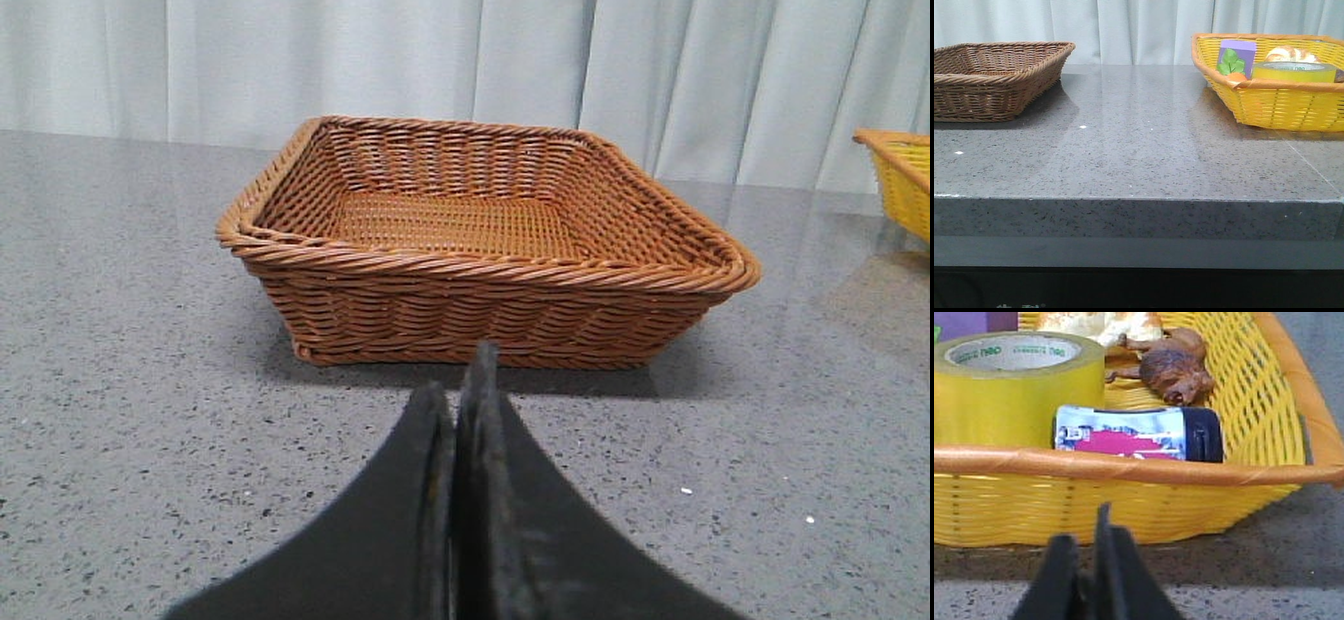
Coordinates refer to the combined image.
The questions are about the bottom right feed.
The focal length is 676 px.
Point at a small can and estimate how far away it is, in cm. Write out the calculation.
Position in the image: (1138, 433)
Endpoints: (1053, 432), (1221, 435)
Apparent size = sqrt((1221 - 1053)**2 + (435 - 432)**2) = 168 px
Physical size ~ 7.8 cm
Depth = focal length * physical size / apparent size = 676 * 7.8 / 168 = 31.4 cm
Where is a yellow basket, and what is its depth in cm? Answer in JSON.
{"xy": [988, 491], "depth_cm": 26.8}
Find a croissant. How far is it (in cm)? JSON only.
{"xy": [1097, 314], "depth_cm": 51.0}
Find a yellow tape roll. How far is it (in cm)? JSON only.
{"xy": [1010, 388], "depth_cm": 35.9}
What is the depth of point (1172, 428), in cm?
31.1
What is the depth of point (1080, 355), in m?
0.400
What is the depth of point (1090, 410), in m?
0.324
